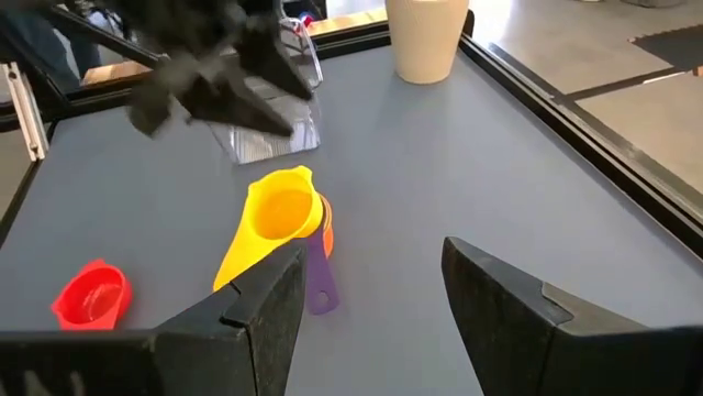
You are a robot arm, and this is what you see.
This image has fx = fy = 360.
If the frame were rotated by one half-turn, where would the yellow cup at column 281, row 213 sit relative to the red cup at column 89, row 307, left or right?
left
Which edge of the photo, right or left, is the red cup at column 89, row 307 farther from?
right
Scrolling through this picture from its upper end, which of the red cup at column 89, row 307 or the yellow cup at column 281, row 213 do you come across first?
the yellow cup
